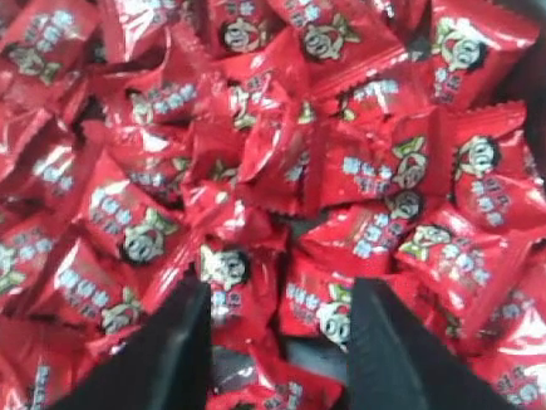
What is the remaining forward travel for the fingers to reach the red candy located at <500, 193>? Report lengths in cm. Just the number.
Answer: 4.9
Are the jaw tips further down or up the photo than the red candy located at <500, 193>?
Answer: Down
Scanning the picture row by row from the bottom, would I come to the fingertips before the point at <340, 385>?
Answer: No
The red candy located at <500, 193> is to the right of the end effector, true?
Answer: Yes
